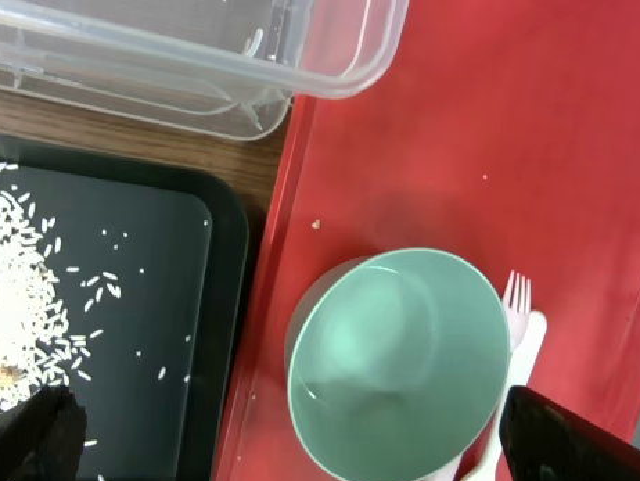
(1) Determine the axial distance between the fingertips and the pale green bowl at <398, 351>. [millimetres]
Solution: 140 millimetres
(2) How long is a straight line from the fingertips to the black tray at <171, 205>, in millimetres?
Solution: 142 millimetres
(3) Would the hand remain short of the red tray at <521, 154> following a 100 millimetres forward move along its axis?
Solution: Yes
